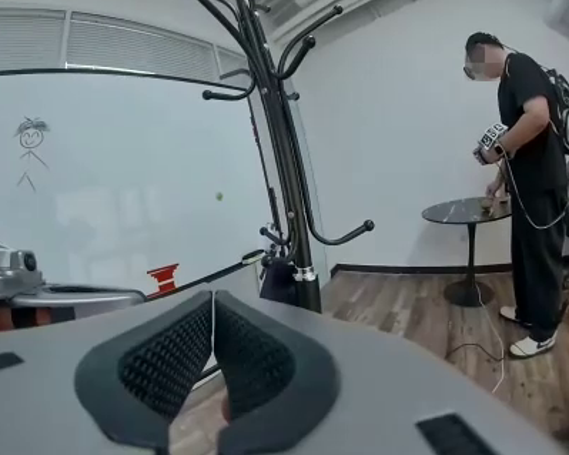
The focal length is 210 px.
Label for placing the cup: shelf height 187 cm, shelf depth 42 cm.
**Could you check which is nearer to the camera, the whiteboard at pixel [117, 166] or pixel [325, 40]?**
The whiteboard at pixel [117, 166]

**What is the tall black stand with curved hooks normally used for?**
Hanging coats, hats and bags

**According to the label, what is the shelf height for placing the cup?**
The shelf height is 187 cm.

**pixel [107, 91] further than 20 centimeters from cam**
Yes

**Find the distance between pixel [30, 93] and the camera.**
28 centimeters

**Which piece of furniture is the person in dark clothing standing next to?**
The person is standing next to a round table with a dark top.

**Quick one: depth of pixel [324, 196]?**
246 centimeters

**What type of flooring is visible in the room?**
The floor has a wood-plank appearance.

